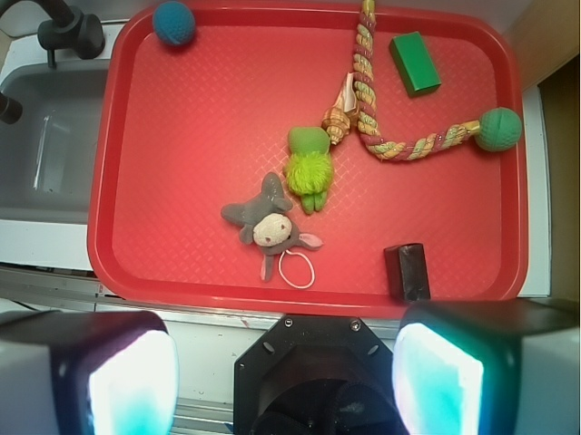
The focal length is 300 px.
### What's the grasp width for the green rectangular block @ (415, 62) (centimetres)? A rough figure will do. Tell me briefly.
Around 4cm across.

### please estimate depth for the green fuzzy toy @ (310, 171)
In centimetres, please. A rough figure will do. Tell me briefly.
Its depth is about 26cm.

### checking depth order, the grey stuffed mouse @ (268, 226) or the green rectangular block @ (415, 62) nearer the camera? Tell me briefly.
Going with the grey stuffed mouse.

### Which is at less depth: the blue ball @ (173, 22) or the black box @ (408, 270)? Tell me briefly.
It looks like the black box is nearer.

